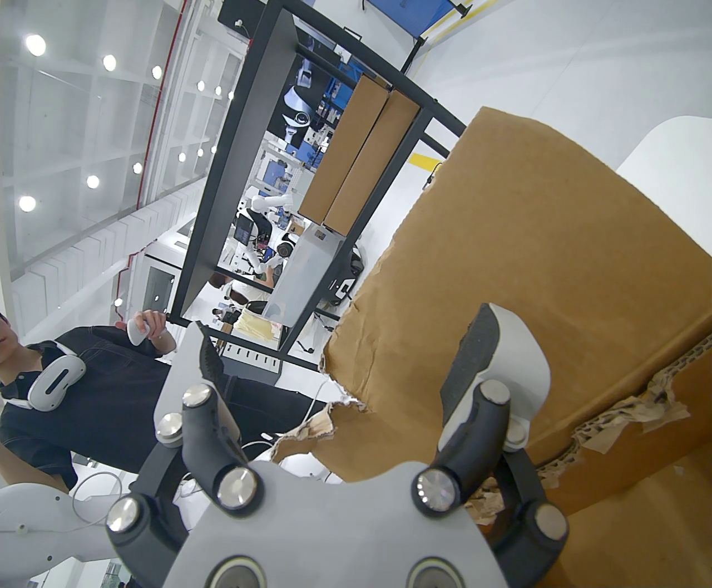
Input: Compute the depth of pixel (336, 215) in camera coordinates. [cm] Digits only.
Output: 60.0
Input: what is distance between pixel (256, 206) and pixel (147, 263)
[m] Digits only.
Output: 3.096
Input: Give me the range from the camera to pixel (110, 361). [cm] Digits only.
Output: 70.6
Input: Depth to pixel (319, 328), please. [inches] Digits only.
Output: 92.0
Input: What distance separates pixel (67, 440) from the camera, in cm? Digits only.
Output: 57.7
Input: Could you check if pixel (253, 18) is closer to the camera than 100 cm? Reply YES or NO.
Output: NO
